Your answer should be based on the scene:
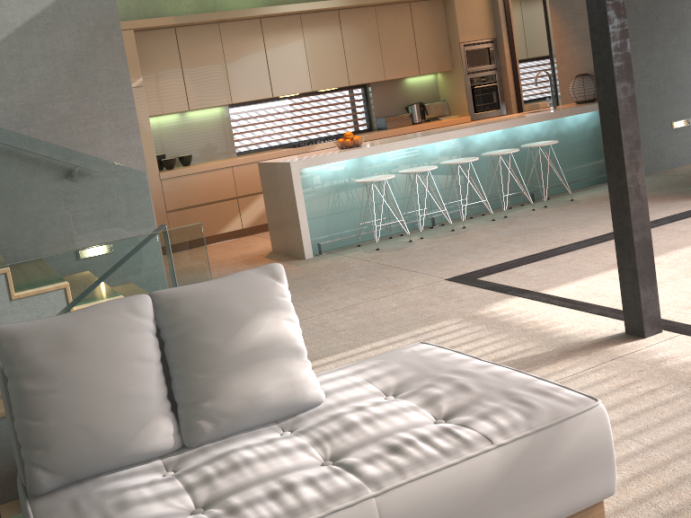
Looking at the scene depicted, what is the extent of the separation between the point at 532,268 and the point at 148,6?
564 centimetres

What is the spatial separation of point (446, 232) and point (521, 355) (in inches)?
142

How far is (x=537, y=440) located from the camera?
2.28m

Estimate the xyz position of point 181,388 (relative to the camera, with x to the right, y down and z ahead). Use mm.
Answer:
(-512, 403, 2503)

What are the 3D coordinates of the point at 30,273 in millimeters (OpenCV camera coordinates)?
(-1170, 54, 2908)

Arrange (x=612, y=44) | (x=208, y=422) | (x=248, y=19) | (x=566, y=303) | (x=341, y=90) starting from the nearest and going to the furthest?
(x=208, y=422) → (x=612, y=44) → (x=566, y=303) → (x=248, y=19) → (x=341, y=90)

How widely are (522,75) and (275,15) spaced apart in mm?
4240

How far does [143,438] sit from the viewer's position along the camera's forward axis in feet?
7.90

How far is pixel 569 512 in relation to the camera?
236 cm

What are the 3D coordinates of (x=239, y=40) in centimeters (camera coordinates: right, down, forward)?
(-124, -255, 905)

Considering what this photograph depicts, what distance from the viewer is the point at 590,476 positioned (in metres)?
2.38

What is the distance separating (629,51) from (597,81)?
7.6 inches

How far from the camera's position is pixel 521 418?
91.9 inches

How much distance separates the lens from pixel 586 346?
4.00m

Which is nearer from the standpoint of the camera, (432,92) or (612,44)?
(612,44)

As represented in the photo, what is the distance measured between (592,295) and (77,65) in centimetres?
420

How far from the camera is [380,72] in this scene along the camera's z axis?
9954 millimetres

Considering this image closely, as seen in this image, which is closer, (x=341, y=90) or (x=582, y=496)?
(x=582, y=496)

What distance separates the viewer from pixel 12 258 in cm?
484

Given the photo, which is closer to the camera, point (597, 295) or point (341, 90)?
point (597, 295)

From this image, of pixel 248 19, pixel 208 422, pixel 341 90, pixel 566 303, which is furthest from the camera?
pixel 341 90

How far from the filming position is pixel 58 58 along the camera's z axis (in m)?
6.06

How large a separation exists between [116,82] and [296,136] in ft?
13.2
